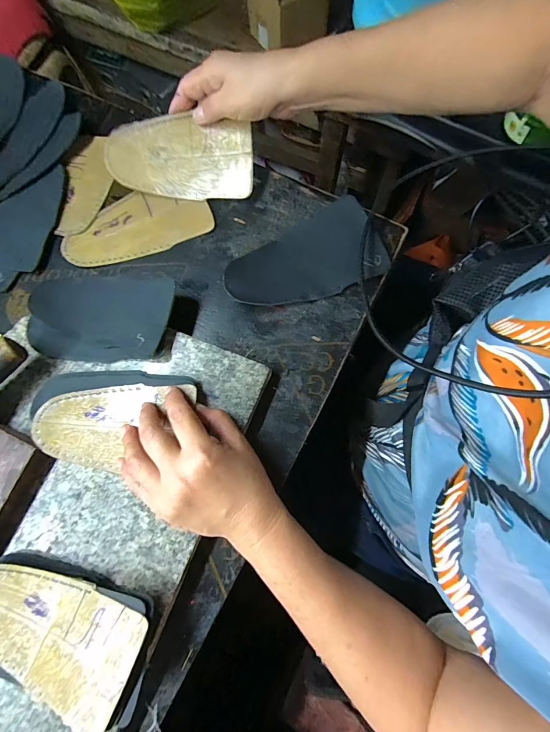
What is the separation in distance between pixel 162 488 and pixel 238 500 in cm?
5.8

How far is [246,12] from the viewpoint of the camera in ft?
2.62

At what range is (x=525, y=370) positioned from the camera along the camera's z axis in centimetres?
22.2

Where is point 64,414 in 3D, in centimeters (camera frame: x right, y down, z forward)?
(-19.1, 4.4, 30.5)

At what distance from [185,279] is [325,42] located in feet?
0.79

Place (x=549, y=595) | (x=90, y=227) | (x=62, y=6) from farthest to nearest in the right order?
(x=62, y=6)
(x=90, y=227)
(x=549, y=595)

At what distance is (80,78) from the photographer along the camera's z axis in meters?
0.98

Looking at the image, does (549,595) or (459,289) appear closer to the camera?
(549,595)

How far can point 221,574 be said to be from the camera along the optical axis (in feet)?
0.97

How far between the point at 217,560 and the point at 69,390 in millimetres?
205

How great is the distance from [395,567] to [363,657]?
0.22 m

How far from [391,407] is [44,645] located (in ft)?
1.18

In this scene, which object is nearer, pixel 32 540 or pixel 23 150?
pixel 32 540

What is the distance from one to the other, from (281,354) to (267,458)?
10.2 cm

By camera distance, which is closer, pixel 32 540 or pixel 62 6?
pixel 32 540

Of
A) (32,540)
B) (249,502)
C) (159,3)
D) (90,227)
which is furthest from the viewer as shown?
(159,3)

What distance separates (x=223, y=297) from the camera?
0.36 metres

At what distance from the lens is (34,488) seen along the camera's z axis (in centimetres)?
29.8

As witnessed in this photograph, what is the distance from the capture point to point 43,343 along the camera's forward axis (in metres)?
0.33

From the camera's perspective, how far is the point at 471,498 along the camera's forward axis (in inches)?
9.35

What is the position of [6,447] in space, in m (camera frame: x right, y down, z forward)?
(-0.232, 0.071, 0.290)

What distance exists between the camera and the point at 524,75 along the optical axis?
26.4 cm

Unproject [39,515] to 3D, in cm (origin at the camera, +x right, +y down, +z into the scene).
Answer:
(-20.7, 13.2, 29.6)
